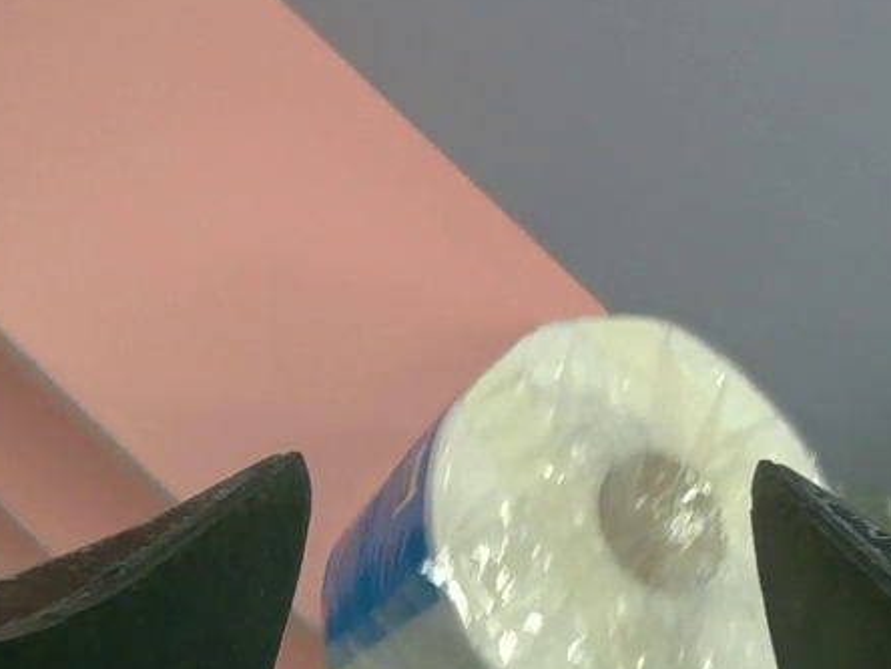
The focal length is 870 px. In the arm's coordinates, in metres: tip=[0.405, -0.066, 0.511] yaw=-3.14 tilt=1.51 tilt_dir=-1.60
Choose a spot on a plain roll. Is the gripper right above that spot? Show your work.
Plain roll: at (550, 647)
Where the gripper would land: (453, 552)
Error right in the image ≈ 0.023 m
Error up in the image ≈ -0.015 m
Image right, in the arm's axes = (cos(yaw), sin(yaw)) = (cos(-3.14), sin(-3.14)) = (-1.000, -0.002)
Image up, in the arm's axes = (-sin(yaw), cos(yaw)) = (0.002, -1.000)
Move = error right · image right + error up · image up = 0.023 · (-1.000, -0.002) + (-0.015) · (0.002, -1.000) = (-0.023, 0.015) m
Target = tip + move = (0.405, -0.066) + (-0.023, 0.015) = (0.382, -0.051) m
Distance to move = √((-0.023)² + 0.015²) = 0.027 m
Lined up (within 0.02 m)? 0.027 ≥ 0.02, so no
